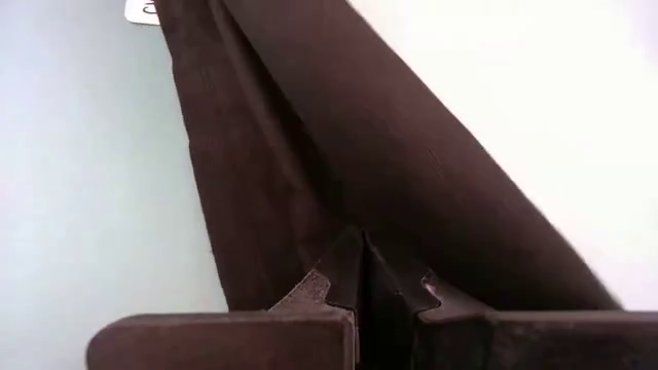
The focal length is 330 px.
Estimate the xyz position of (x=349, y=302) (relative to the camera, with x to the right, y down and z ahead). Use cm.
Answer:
(0.3, 2.1, 6.2)

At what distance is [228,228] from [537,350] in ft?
0.41

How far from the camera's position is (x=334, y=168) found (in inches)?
5.32

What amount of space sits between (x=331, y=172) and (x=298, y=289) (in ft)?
0.24

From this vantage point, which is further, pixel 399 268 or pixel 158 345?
pixel 399 268

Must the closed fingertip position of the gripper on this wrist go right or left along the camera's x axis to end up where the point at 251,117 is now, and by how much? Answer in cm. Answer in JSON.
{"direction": "left", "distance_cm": 4.7}

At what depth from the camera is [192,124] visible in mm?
160

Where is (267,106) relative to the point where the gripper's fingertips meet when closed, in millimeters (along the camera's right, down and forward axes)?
(-39, -56, 41)

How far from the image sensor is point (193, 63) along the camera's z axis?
0.558ft

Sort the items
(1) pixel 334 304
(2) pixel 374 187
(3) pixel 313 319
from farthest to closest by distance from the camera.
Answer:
(2) pixel 374 187 → (1) pixel 334 304 → (3) pixel 313 319

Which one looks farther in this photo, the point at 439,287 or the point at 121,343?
the point at 439,287

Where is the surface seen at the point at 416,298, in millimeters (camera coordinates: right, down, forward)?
(16, 21, 63)

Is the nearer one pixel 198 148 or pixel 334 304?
pixel 334 304

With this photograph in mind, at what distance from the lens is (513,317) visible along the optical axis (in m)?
0.04

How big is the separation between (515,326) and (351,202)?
9.6cm

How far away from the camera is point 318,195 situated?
0.441ft

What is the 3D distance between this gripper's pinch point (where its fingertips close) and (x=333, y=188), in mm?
32

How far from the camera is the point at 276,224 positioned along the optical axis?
0.447ft

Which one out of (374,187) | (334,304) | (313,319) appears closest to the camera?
(313,319)

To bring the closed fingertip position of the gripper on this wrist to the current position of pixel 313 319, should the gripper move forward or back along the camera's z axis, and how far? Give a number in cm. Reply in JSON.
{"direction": "back", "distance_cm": 7.4}

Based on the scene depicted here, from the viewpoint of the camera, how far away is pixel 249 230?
139 millimetres

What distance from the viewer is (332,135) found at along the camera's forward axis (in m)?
0.14

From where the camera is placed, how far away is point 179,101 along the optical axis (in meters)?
0.17

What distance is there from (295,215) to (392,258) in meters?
0.06

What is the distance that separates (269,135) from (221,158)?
0.03 m

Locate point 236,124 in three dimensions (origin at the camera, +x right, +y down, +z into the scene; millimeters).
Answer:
(-44, -29, 154)

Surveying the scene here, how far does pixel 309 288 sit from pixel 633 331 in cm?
4.9
